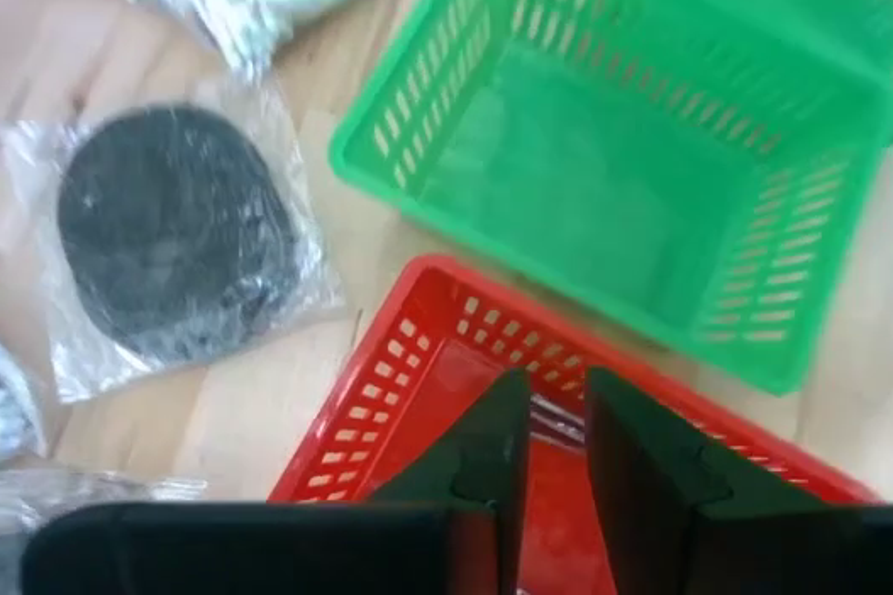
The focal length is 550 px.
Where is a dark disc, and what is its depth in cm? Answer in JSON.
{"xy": [177, 231], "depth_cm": 19.1}
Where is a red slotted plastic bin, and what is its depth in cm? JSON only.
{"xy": [460, 329], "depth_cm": 19.6}
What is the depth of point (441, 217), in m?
0.156
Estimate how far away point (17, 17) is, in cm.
20.9
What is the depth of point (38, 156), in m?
0.199
